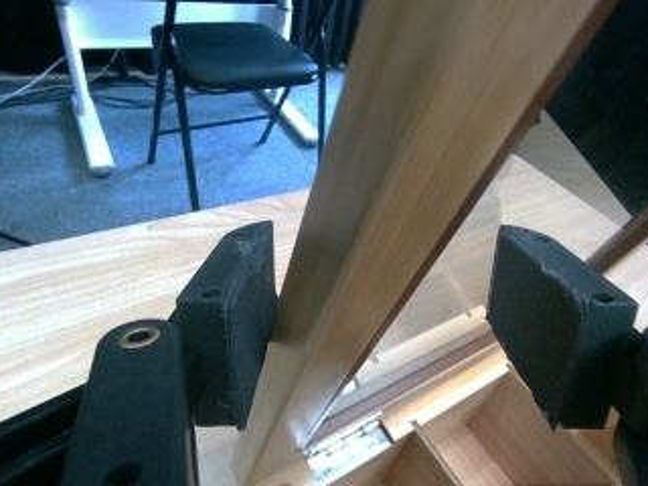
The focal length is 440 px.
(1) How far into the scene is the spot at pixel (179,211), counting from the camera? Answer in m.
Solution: roughly 1.307 meters
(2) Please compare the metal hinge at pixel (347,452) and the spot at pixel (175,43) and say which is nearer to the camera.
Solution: the metal hinge at pixel (347,452)
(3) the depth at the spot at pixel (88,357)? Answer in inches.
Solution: roughly 11.3 inches
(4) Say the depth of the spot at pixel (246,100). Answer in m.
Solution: roughly 1.829 meters
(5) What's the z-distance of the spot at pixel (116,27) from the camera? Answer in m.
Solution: roughly 1.463 meters
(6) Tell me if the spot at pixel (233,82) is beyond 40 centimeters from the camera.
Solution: yes
